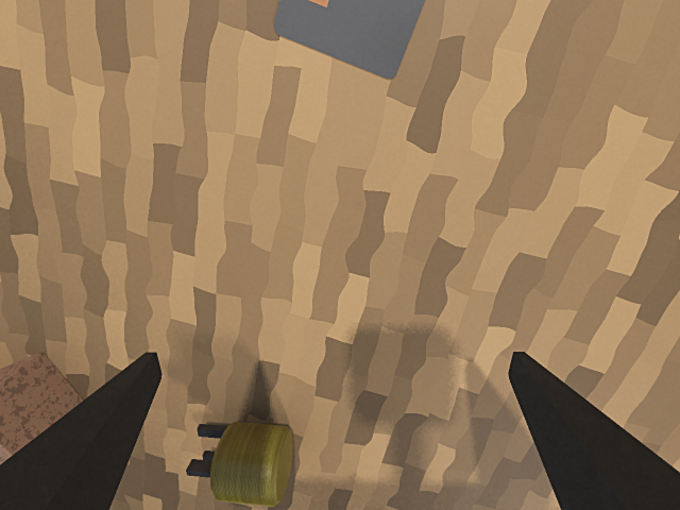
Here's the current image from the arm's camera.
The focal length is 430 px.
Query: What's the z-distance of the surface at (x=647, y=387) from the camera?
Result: 9 inches
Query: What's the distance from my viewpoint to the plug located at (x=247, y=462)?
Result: 9 inches
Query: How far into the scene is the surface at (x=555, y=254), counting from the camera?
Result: 8 inches
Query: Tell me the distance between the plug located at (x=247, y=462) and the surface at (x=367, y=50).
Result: 8 inches
